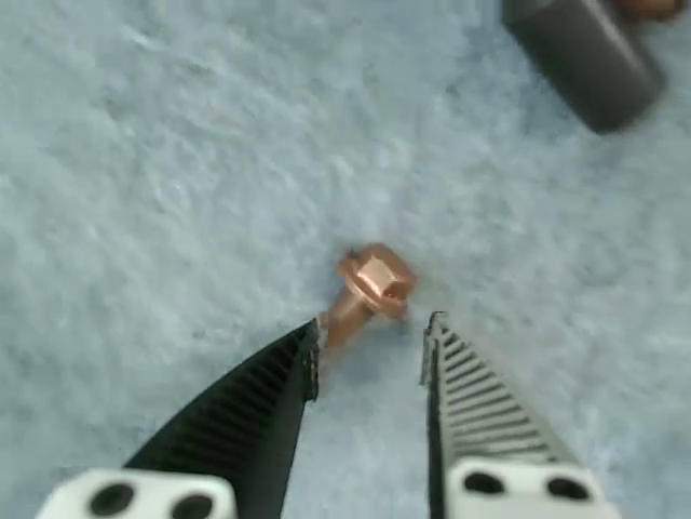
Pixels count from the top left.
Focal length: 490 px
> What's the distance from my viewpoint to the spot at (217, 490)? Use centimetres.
7.3 centimetres
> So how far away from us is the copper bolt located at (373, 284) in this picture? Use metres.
0.111 metres
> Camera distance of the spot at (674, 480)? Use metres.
0.174 metres
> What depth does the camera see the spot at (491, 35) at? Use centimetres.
10.6 centimetres
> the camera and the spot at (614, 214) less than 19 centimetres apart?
yes
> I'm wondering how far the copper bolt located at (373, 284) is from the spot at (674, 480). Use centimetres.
14.7 centimetres
